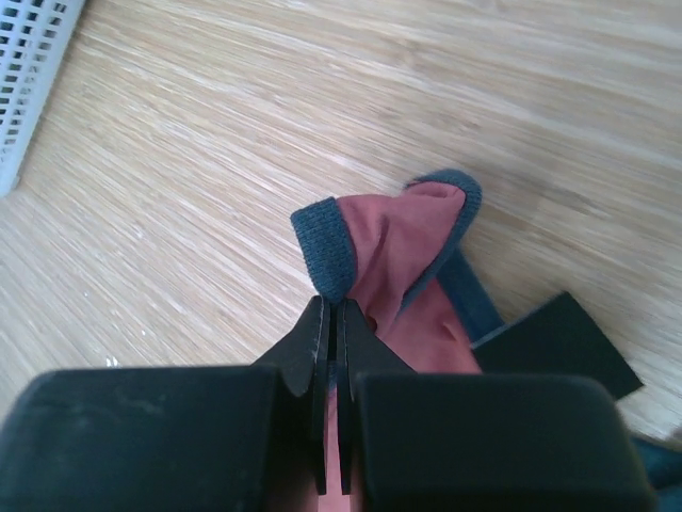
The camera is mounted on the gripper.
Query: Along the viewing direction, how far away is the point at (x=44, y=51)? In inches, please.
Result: I'd say 11.7 inches.
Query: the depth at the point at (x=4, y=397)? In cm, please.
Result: Somewhere near 46.1 centimeters.
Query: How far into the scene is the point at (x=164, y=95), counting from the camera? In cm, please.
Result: The point at (x=164, y=95) sits about 26.3 centimeters away.
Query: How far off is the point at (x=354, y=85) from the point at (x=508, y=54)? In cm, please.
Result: 6.7 centimeters
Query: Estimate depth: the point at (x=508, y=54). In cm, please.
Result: 15.5 centimeters from the camera.
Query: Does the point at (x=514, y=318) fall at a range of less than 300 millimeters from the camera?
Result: yes
